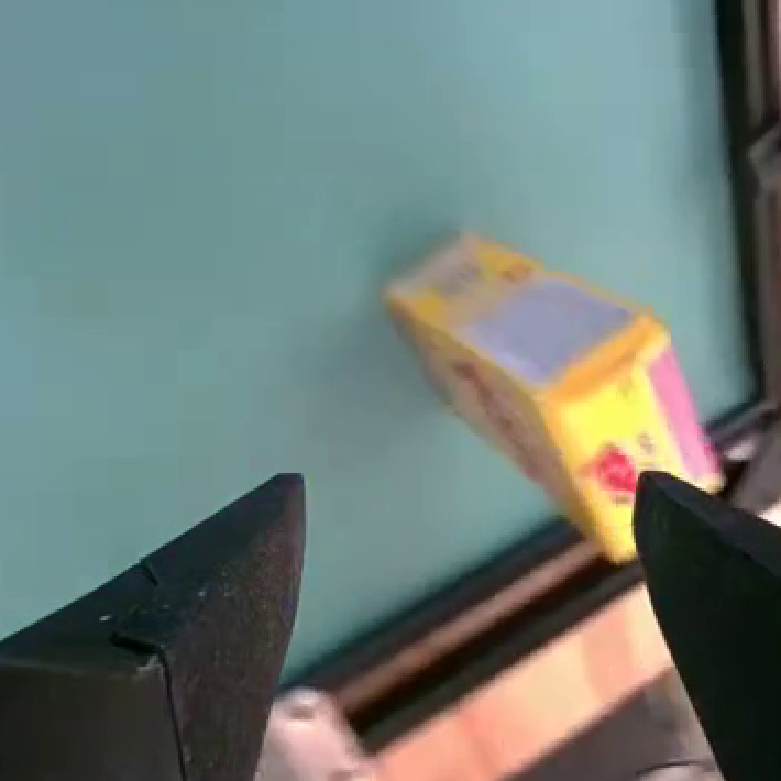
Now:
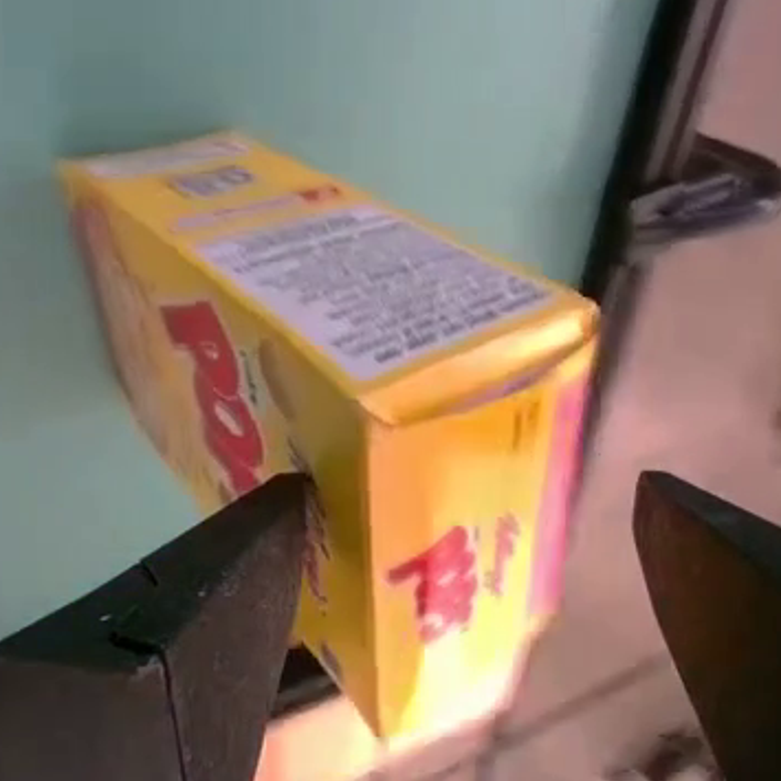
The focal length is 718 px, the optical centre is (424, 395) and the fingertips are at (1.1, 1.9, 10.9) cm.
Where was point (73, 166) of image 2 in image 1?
[387, 293]
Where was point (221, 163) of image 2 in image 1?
[461, 265]
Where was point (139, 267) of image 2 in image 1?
[437, 344]
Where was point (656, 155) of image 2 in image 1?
[754, 104]
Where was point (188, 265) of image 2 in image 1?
[454, 343]
